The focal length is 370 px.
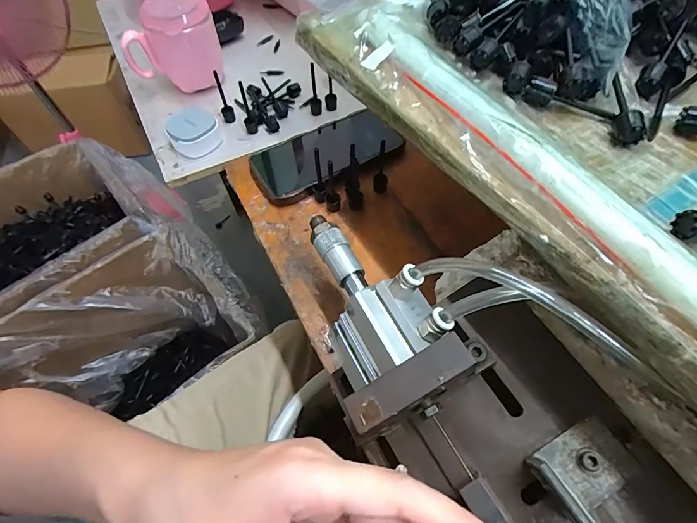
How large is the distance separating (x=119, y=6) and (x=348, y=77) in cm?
58.5

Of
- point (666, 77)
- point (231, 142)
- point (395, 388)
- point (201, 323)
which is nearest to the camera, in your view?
point (395, 388)

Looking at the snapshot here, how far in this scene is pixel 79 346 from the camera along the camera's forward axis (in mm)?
709

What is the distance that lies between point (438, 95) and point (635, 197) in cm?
12.5

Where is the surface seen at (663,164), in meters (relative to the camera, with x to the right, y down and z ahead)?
(0.179, -0.055, 0.211)

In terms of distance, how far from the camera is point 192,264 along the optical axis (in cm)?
69.3

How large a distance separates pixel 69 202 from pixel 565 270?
3.557 feet

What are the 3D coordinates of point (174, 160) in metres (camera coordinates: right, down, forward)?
(-0.200, -0.116, 0.430)

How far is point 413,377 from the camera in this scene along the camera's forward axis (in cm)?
19.3

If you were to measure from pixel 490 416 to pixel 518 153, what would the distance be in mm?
161

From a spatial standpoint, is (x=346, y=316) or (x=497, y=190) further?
(x=346, y=316)

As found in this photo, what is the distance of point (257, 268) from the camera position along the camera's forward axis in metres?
1.051

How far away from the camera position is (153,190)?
0.967 m

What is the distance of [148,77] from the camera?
1.596 ft

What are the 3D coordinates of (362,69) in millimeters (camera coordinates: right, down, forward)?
(10, -138, 268)

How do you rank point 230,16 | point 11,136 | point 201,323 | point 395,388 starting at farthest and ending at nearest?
1. point 11,136
2. point 201,323
3. point 230,16
4. point 395,388

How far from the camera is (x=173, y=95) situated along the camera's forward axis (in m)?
0.500

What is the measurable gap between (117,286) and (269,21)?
0.541 metres

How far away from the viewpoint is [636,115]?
21.2 centimetres

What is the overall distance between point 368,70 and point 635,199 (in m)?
0.186

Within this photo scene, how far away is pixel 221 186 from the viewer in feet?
4.788

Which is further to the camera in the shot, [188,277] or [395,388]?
[188,277]

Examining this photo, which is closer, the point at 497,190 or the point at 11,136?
the point at 497,190
